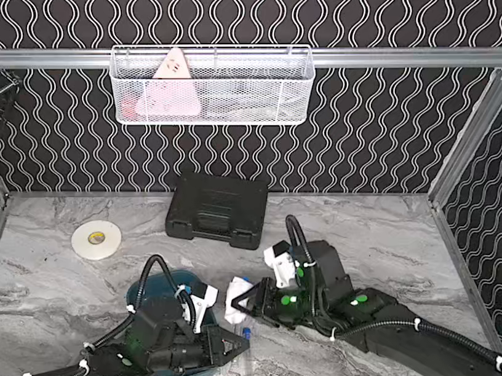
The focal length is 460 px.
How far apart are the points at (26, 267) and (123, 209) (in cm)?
28.4
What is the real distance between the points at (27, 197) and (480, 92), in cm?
113.9
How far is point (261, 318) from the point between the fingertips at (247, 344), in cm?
8.5
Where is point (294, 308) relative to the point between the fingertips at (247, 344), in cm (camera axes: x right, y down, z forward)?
6.4, -7.6, -8.2
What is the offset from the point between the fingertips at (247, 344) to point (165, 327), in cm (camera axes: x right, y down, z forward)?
-13.4, -5.7, -14.4
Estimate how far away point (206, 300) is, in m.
0.781
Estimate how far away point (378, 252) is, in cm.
112.1
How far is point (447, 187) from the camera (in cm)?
121.6
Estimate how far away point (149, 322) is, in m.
0.648
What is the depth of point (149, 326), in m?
0.648
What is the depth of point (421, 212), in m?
1.194
